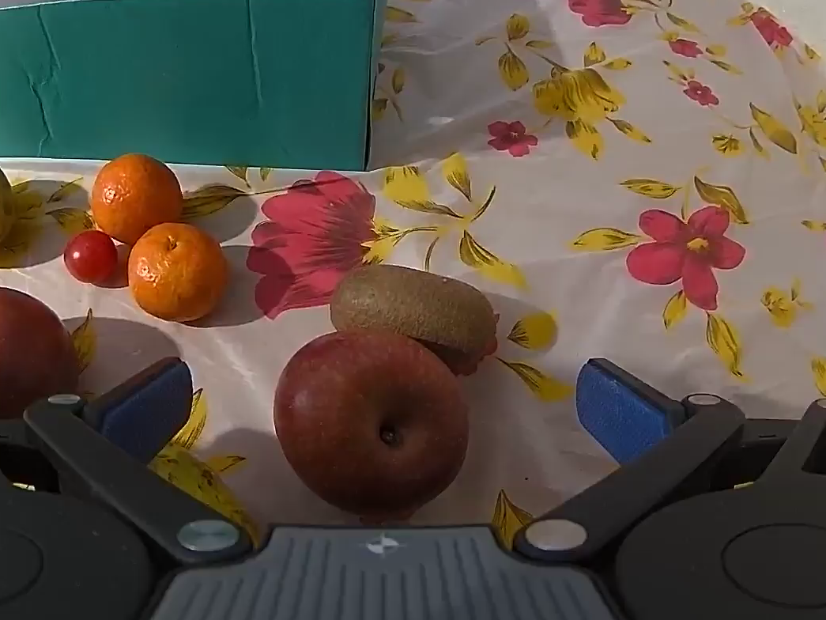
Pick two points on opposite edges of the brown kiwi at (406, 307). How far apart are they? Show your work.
Actual span ≈ 6.6 cm
Edge pixels: (339, 283), (495, 340)
Span in the image = √((495 - 339)² + (340 - 283)²) = 166 px
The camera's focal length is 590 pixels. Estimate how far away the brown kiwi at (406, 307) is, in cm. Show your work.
Distance = focal length · actual span / span in the image = 590 · 6.6 / 166 = 23.5 cm
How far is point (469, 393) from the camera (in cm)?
24.0
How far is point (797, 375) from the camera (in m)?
0.250
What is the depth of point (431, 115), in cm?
35.1
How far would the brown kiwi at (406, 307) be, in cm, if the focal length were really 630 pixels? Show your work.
Distance = focal length · actual span / span in the image = 630 · 6.6 / 166 = 25.0 cm
